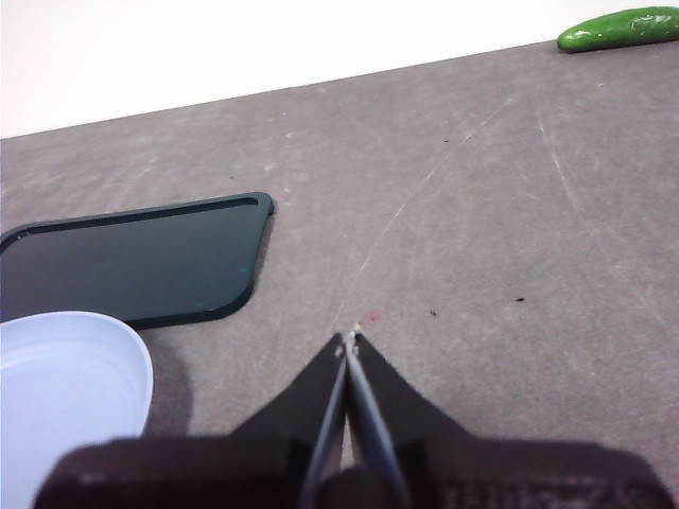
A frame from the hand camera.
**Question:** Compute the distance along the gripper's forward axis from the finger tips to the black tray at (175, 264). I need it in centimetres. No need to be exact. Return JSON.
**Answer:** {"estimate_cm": 24}

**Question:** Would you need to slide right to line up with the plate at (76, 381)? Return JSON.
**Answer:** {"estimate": false}

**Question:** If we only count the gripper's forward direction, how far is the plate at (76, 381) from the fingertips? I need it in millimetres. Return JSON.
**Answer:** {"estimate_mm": 144}

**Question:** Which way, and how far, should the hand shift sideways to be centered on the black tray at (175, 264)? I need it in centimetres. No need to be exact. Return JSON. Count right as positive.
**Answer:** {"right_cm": -14}

